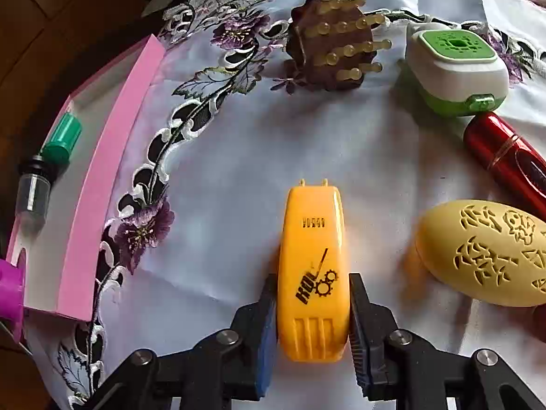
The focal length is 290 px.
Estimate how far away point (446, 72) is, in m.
0.11
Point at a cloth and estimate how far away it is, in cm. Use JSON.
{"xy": [230, 217], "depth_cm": 15.2}
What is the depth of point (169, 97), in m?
0.22
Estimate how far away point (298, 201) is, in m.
0.12
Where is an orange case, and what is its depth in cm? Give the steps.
Position in the image: (313, 272)
Endpoints: (277, 271), (349, 271)
Size in the image = 349 − 277 = 72 px
Real size ≈ 2.6 cm
Depth = focal length × real size ÷ size in the image = 290 × 2.6 ÷ 72 = 10.5 cm
